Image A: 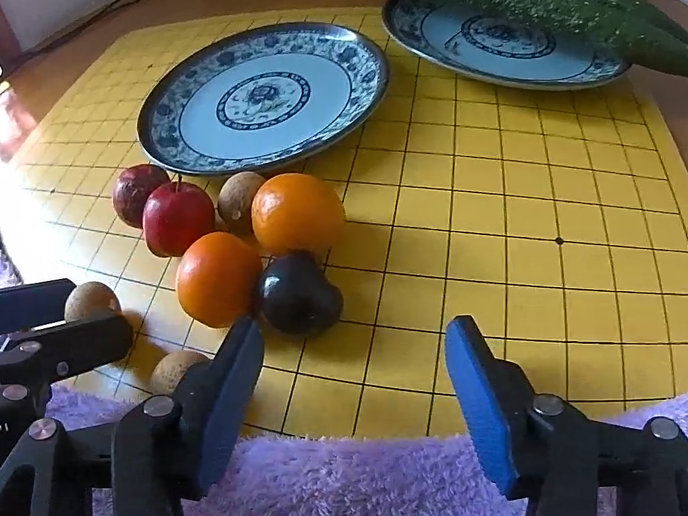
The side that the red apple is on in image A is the left.
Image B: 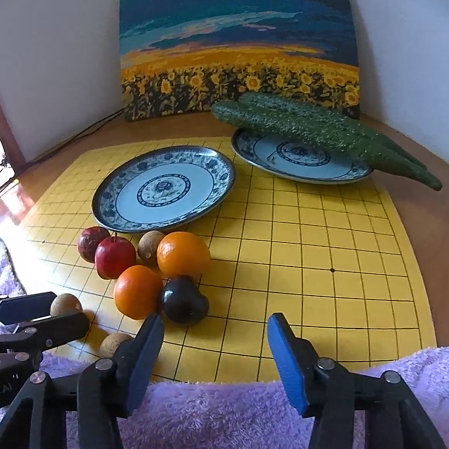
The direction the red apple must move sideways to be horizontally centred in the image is right.
